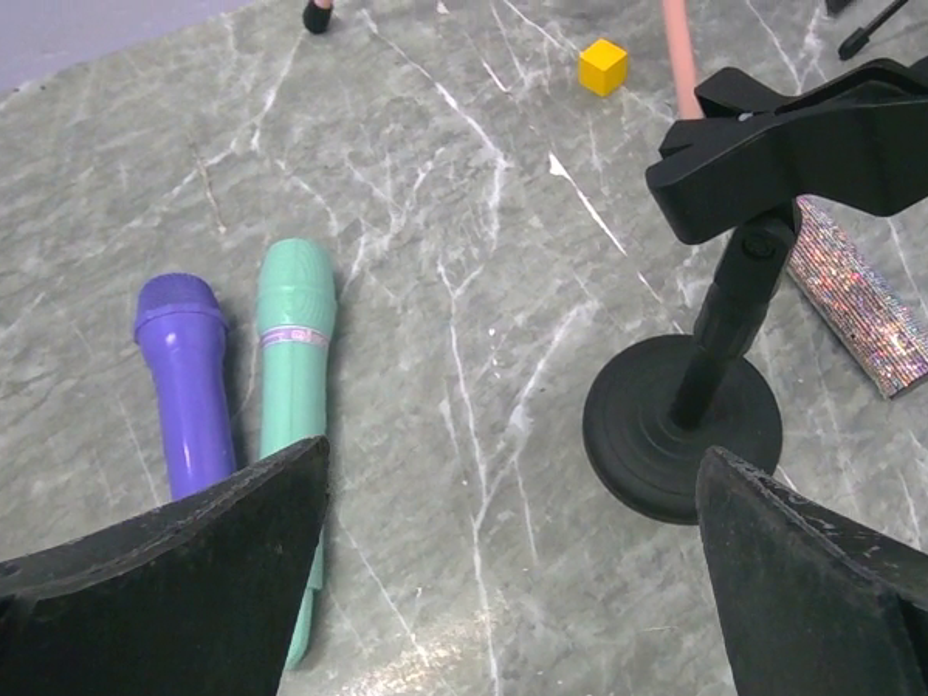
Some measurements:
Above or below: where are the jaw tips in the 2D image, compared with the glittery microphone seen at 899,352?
below

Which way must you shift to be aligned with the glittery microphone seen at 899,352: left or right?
right

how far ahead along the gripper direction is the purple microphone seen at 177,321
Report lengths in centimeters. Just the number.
17.4

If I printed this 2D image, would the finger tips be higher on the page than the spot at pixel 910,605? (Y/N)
Y

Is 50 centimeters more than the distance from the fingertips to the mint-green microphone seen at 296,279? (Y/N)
Y

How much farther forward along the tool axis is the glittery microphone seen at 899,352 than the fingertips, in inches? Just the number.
6.2

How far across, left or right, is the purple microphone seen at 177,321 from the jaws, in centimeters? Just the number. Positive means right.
-19.6

